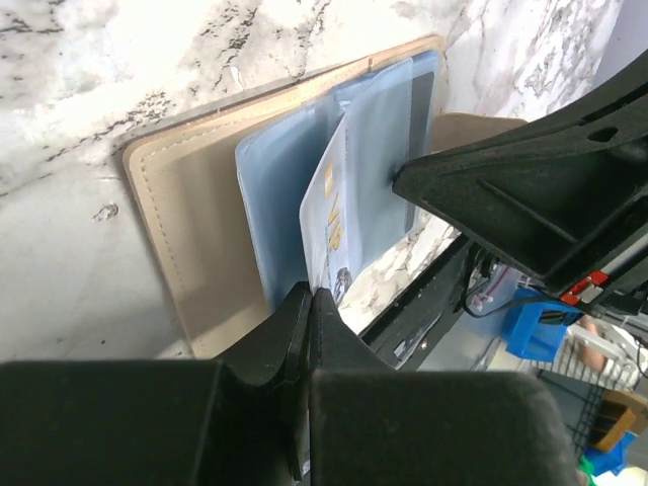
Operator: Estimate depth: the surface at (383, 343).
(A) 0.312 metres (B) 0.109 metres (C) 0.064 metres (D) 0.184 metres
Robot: A
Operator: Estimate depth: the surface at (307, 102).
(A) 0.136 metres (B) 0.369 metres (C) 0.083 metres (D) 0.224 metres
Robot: A
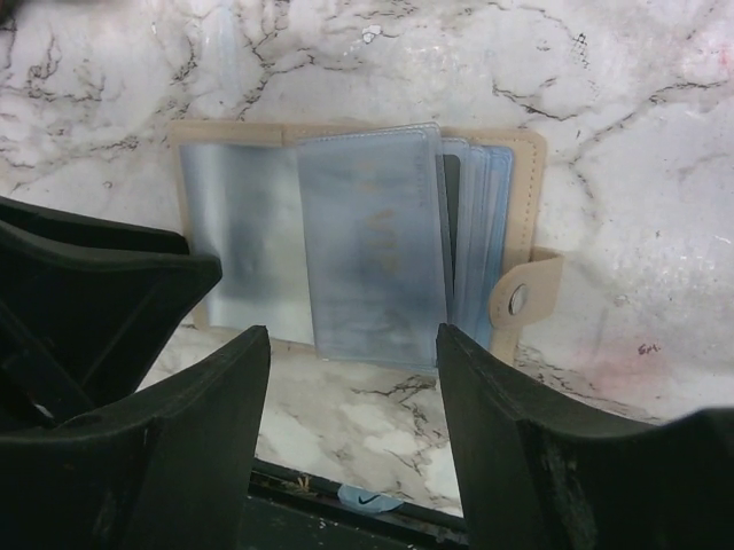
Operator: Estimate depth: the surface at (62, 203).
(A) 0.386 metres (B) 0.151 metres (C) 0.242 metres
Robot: C
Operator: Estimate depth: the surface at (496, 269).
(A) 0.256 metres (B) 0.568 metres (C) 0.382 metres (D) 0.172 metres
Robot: D
